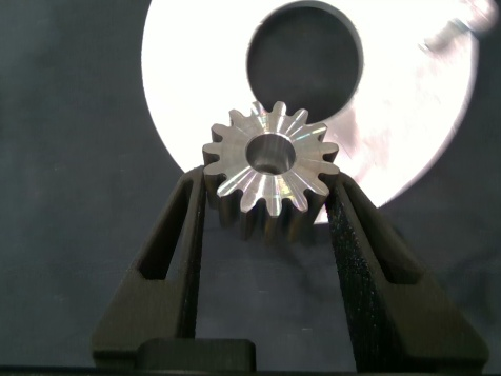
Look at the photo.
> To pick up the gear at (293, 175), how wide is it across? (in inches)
1.6 inches
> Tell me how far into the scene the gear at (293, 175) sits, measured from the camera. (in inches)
4.1 inches
